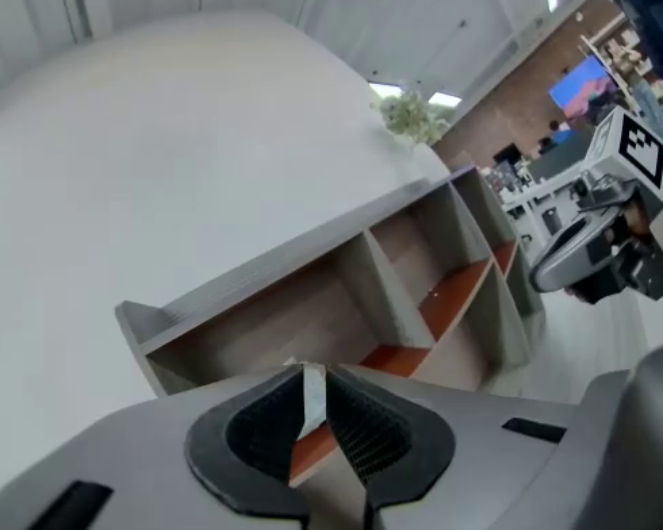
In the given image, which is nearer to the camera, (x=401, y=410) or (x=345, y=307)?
(x=401, y=410)

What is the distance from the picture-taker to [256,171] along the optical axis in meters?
0.385

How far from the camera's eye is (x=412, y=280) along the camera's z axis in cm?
48.3

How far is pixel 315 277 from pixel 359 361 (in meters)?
0.179

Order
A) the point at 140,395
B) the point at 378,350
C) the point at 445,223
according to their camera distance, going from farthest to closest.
1. the point at 445,223
2. the point at 378,350
3. the point at 140,395

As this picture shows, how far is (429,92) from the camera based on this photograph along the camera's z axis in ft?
8.419

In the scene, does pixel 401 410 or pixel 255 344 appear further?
pixel 255 344

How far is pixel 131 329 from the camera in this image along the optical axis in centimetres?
13.9

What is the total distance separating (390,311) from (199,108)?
2.025ft

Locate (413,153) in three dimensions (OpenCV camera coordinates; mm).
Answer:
(293, -389, 648)

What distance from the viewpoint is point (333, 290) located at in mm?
383

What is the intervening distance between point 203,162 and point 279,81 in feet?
1.333

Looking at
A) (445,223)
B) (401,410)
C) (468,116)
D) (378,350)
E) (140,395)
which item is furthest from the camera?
(468,116)

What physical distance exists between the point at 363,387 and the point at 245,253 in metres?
0.314

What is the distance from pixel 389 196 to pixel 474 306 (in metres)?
0.386

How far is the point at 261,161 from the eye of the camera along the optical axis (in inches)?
15.57

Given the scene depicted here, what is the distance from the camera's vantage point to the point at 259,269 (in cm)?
33.5

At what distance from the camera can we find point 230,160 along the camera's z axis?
366 millimetres

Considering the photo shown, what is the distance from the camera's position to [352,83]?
65.0 centimetres

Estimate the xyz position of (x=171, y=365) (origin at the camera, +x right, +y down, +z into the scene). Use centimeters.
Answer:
(-18.0, 11.7, 17.7)

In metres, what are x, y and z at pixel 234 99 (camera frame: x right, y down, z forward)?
(-0.243, -0.439, 0.409)

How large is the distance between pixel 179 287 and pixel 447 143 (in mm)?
5247

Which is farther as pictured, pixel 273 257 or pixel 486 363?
pixel 486 363
